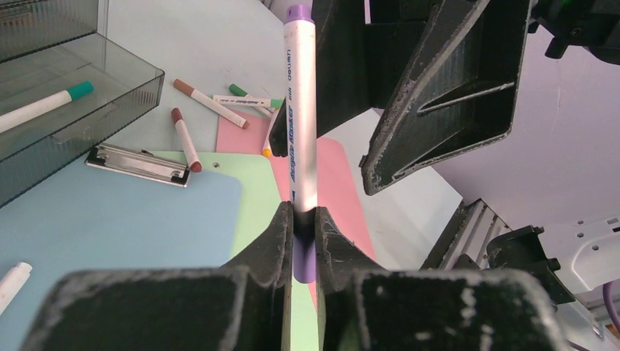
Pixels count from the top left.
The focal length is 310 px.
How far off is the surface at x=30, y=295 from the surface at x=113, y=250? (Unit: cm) about 6.0 centimetres
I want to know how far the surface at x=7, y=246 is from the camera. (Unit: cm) about 24.5 centimetres
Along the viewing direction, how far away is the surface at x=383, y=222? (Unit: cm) about 48.4 centimetres
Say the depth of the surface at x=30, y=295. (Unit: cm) about 23.4 centimetres
